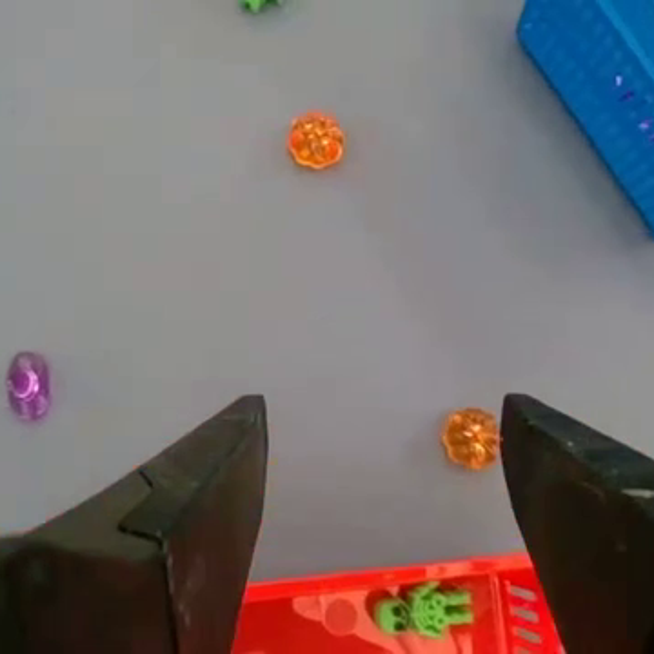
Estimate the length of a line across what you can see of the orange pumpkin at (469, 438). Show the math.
Actual size ~ 2.4 cm
Edge pixels: (469, 407), (469, 469)
Apparent size = 469 - 407 = 62 px
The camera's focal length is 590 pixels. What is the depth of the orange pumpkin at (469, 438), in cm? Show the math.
Distance from the camera = focal length * actual size / apparent size = 590 * 2.4 / 62 = 22.8 cm
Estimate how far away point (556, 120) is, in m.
0.286
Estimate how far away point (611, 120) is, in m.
0.259
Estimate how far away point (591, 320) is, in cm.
26.5
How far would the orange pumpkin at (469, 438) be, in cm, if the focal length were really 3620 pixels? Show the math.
Distance from the camera = focal length * actual size / apparent size = 3620 * 2.4 / 62 = 140.1 cm
